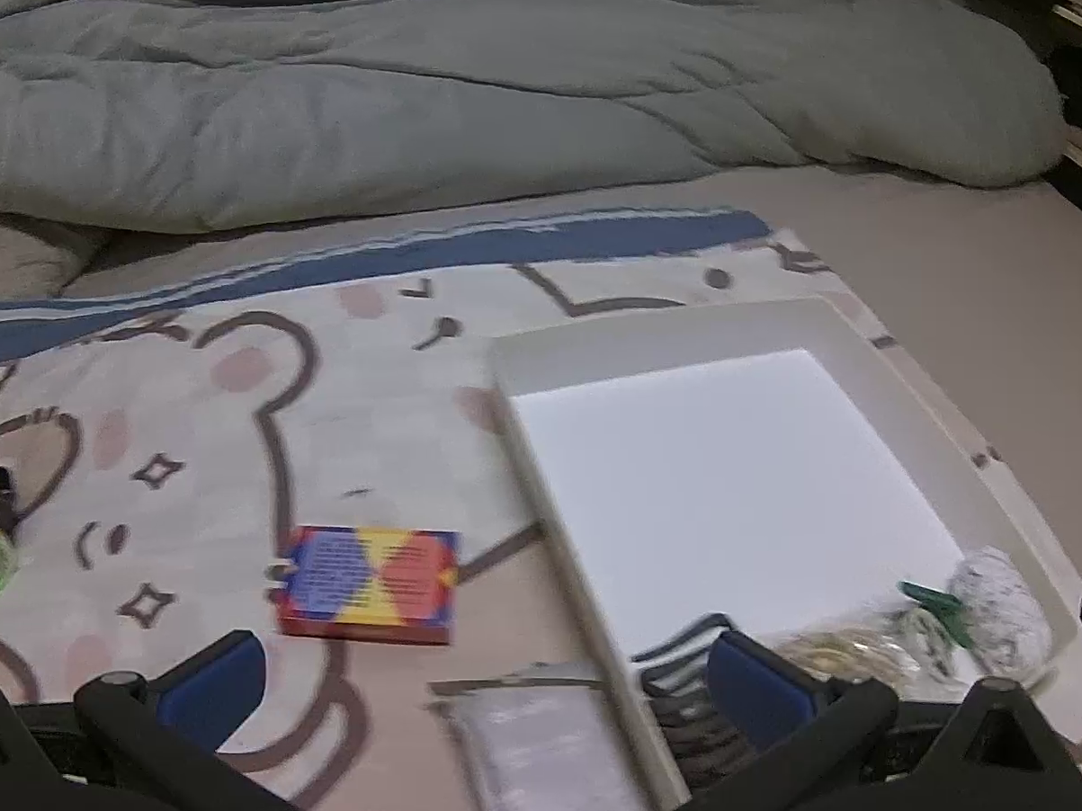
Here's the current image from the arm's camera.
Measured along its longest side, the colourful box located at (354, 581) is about 9.0 cm.
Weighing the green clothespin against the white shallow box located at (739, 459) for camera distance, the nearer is the green clothespin.
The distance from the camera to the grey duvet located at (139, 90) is 53.5 cm.
